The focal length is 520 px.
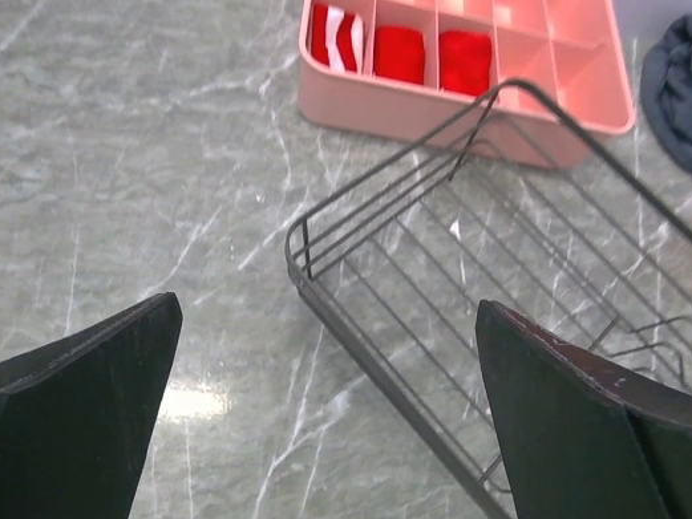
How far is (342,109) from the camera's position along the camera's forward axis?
1.488ft

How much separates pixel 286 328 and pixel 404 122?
0.21 m

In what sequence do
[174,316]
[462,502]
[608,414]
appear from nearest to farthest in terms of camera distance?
[608,414] → [174,316] → [462,502]

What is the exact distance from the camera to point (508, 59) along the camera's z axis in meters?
0.52

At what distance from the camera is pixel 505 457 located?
12.3 centimetres

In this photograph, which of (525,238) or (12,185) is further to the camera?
(525,238)

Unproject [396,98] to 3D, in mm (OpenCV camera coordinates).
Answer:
(42, -134, 431)

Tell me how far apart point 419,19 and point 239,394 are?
0.37 meters

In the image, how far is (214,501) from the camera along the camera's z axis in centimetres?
35.5

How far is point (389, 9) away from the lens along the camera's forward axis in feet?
1.56

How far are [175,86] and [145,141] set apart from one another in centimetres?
6.4

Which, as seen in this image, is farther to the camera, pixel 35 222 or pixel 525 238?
pixel 525 238

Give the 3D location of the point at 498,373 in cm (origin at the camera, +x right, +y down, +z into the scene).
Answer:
(3.8, 2.8, 12.8)

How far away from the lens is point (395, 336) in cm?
42.6

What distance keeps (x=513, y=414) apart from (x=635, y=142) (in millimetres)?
561

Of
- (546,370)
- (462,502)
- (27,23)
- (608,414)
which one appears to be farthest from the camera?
(27,23)

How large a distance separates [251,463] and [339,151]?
0.28 metres

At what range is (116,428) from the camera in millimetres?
110

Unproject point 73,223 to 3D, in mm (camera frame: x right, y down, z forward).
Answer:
(-212, -28, 403)

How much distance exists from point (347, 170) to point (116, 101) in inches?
8.34

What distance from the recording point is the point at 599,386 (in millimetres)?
85

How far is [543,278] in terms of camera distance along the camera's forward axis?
47.8 cm
